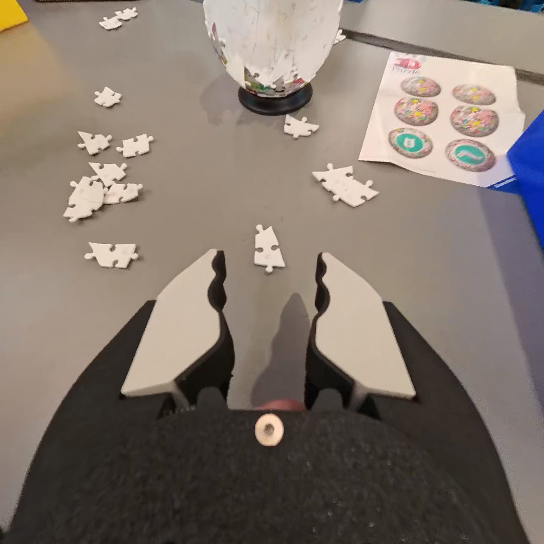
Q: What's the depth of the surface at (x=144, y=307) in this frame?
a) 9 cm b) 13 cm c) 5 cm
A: a) 9 cm
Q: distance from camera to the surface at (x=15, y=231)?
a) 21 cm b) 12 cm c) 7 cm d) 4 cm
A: a) 21 cm
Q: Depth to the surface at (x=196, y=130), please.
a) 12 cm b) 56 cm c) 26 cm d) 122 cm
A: c) 26 cm
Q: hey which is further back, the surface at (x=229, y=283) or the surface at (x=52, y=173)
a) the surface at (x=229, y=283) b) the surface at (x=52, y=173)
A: b) the surface at (x=52, y=173)
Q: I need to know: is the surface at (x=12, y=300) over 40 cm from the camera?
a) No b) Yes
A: a) No
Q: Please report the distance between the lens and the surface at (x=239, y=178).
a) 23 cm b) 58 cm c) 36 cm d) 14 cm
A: a) 23 cm
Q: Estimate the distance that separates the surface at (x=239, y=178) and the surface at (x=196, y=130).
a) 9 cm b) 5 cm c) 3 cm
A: a) 9 cm
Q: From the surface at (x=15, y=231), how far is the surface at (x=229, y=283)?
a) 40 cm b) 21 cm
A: b) 21 cm
